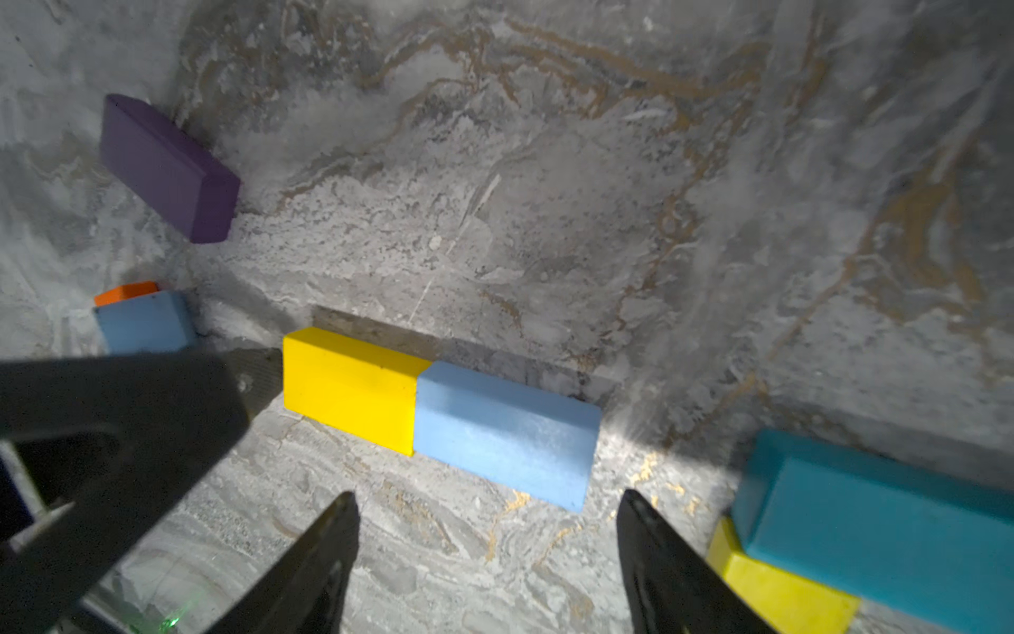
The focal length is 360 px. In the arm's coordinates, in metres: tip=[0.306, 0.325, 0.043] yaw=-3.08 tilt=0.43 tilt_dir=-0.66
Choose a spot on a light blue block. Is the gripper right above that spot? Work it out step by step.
Light blue block: at (519, 434)
Where the gripper would land: (513, 474)
Offset right in the image ≈ 0.002 m
Offset up in the image ≈ 0.013 m
Image right, in the arm's axes = (cos(yaw), sin(yaw)) = (cos(-3.08), sin(-3.08)) = (-0.998, -0.062)
Image up, in the arm's axes = (-sin(yaw), cos(yaw)) = (0.062, -0.998)
Move = offset right · image right + offset up · image up = 0.002 · (-0.998, -0.062) + 0.013 · (0.062, -0.998) = (-0.001, -0.013) m
Goal = tip + move = (0.306, 0.325) + (-0.001, -0.013) = (0.305, 0.312) m
Distance to move = √((-0.001)² + (-0.013)²) = 0.013 m
Lined up (within 0.02 m)? 0.013 < 0.02, so yes
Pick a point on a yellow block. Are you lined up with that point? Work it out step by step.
Yellow block: at (350, 381)
Where the gripper would land: (513, 474)
Offset right in the image ≈ -0.061 m
Offset up in the image ≈ 0.021 m
Image right, in the arm's axes = (cos(yaw), sin(yaw)) = (cos(-3.08), sin(-3.08)) = (-0.998, -0.062)
Image up, in the arm's axes = (-sin(yaw), cos(yaw)) = (0.062, -0.998)
Move = offset right · image right + offset up · image up = -0.061 · (-0.998, -0.062) + 0.021 · (0.062, -0.998) = (0.062, -0.017) m
Goal = tip + move = (0.306, 0.325) + (0.062, -0.017) = (0.368, 0.308) m
Distance to move = √(0.062² + (-0.017)²) = 0.064 m
Lined up (within 0.02 m)? 0.064 ≥ 0.02, so no
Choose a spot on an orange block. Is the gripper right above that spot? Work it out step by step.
Orange block: at (139, 289)
Where the gripper would land: (513, 474)
Offset right in the image ≈ -0.190 m
Offset up in the image ≈ 0.045 m
Image right, in the arm's axes = (cos(yaw), sin(yaw)) = (cos(-3.08), sin(-3.08)) = (-0.998, -0.062)
Image up, in the arm's axes = (-sin(yaw), cos(yaw)) = (0.062, -0.998)
Move = offset right · image right + offset up · image up = -0.190 · (-0.998, -0.062) + 0.045 · (0.062, -0.998) = (0.192, -0.033) m
Goal = tip + move = (0.306, 0.325) + (0.192, -0.033) = (0.498, 0.292) m
Distance to move = √(0.192² + (-0.033)²) = 0.195 m
Lined up (within 0.02 m)? 0.195 ≥ 0.02, so no
